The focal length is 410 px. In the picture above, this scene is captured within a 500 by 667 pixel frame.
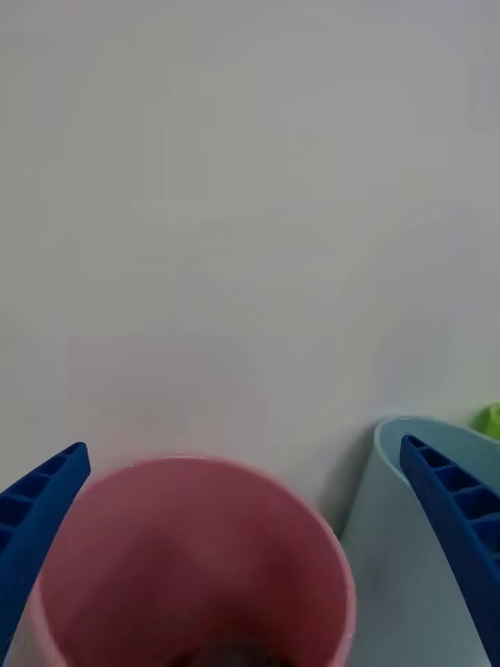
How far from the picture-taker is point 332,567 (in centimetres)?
23.8

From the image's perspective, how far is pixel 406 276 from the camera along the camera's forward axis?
35.2 cm

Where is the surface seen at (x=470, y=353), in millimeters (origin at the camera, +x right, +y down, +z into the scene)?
(239, 20, 439)

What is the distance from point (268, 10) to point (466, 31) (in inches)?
6.52

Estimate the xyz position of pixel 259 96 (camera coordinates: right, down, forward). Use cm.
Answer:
(0.7, -14.0, 23.7)

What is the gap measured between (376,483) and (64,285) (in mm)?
295

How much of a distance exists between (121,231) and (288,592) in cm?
25.7

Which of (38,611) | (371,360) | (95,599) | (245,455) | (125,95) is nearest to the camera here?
(38,611)

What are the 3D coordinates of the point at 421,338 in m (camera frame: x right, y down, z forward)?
(0.166, 0.002, 0.391)

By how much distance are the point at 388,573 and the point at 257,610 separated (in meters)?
0.120

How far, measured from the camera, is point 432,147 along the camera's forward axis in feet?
1.028

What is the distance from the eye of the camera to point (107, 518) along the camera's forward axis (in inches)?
10.24

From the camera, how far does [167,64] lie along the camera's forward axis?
8.27 inches

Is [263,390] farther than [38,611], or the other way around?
[263,390]

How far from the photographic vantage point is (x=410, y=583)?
327 millimetres

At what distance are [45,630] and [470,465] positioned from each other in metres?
0.407

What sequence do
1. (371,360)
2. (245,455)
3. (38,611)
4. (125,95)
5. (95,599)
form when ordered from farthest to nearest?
(371,360)
(245,455)
(95,599)
(125,95)
(38,611)

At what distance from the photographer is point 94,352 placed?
0.814 feet

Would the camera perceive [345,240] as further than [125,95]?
Yes

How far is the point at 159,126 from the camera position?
8.64 inches

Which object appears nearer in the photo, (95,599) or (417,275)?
(95,599)

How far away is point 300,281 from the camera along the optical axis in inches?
11.85
